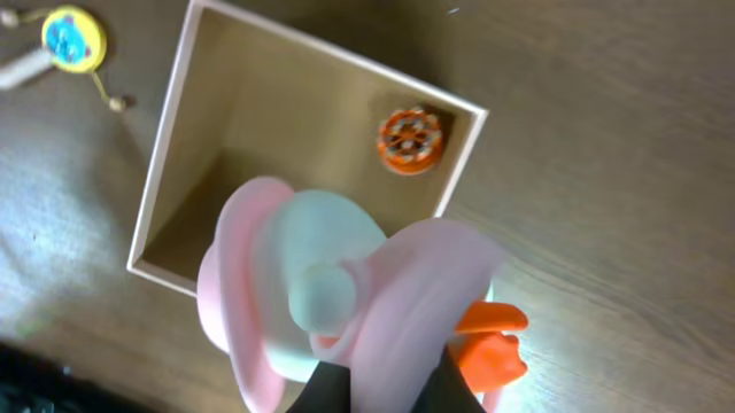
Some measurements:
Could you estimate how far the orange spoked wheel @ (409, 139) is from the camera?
around 11.5 in
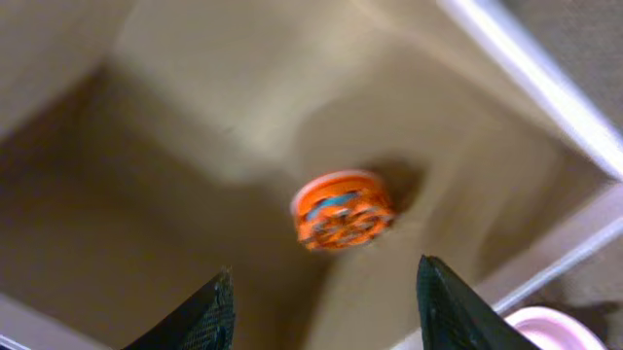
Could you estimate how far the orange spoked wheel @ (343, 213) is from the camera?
around 6.4 in
